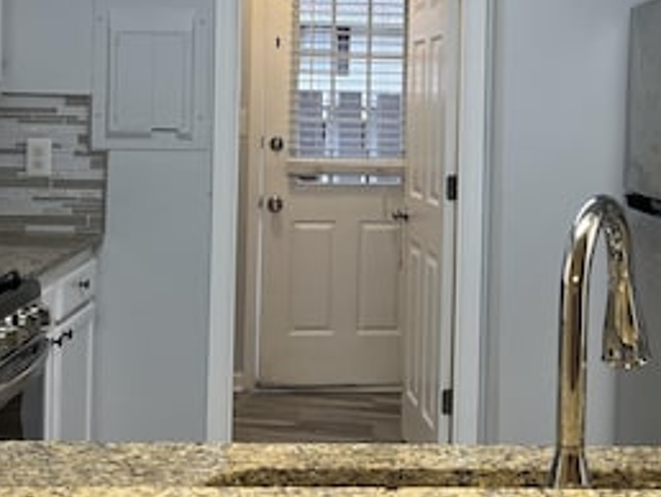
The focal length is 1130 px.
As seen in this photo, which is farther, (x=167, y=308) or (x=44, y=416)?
(x=167, y=308)

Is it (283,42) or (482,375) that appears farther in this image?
(283,42)

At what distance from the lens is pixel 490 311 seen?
341 cm

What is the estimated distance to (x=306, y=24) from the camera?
4929mm

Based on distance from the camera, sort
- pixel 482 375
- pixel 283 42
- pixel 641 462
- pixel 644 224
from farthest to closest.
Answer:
1. pixel 283 42
2. pixel 482 375
3. pixel 644 224
4. pixel 641 462

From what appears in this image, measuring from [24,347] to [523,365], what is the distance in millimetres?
1392

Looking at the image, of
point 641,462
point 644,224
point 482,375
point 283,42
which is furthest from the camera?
point 283,42

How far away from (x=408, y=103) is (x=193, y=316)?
1.29m

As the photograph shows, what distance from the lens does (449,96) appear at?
359 cm

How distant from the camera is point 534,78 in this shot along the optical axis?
317 centimetres

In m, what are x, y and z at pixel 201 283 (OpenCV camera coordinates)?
(-0.40, 0.10, 3.59)

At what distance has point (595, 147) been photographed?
3.20 m

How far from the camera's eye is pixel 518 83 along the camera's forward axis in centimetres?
317

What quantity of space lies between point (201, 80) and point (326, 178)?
1.52 meters

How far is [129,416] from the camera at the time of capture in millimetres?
3647

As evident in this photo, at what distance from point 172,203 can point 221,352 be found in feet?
1.61

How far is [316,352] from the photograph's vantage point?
510 cm

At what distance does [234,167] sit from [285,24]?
1.49 metres

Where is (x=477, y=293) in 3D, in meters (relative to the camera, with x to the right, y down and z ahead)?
(0.46, 0.14, 3.54)

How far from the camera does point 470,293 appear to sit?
140 inches

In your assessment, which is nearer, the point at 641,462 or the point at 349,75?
the point at 641,462

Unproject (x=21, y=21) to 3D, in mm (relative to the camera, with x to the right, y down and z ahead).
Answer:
(-950, -705, 3525)

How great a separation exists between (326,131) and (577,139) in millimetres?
1929
